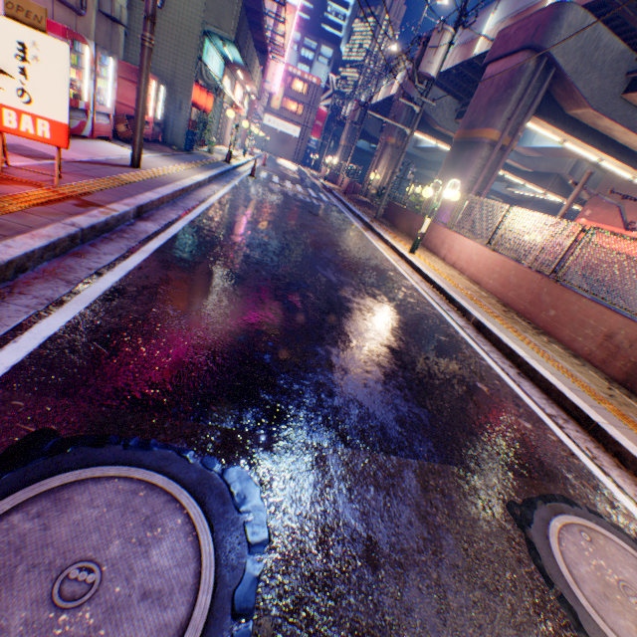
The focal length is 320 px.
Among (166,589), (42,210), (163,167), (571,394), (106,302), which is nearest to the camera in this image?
(166,589)

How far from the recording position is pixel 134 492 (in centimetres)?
161

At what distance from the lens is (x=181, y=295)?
3.46m

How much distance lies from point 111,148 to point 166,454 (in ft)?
30.6

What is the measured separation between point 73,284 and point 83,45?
25.8 ft

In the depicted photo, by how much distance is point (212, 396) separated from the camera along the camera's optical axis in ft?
7.68

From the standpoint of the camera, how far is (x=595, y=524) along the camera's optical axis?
258 cm

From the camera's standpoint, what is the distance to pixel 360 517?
192 centimetres

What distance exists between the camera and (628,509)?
2.91 meters

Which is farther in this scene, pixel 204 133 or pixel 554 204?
pixel 554 204

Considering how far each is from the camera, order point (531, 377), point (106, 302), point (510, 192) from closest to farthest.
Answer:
point (106, 302) < point (531, 377) < point (510, 192)

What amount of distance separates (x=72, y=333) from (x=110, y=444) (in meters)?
1.11

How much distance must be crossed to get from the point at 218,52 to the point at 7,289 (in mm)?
16410

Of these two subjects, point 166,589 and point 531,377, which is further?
point 531,377

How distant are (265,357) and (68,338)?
1505mm

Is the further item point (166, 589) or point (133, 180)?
point (133, 180)

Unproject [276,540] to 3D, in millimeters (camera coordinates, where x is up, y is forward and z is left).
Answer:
(-1145, 1640, 218)

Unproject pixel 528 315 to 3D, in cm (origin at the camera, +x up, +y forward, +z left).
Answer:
(8, 740, -487)

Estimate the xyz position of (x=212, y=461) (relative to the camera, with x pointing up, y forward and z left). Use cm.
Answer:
(-85, 190, 63)

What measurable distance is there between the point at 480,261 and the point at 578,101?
9791 millimetres

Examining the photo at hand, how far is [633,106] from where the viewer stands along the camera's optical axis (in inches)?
510

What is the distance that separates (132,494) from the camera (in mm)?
1597

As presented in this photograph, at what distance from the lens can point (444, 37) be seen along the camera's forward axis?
1270 cm
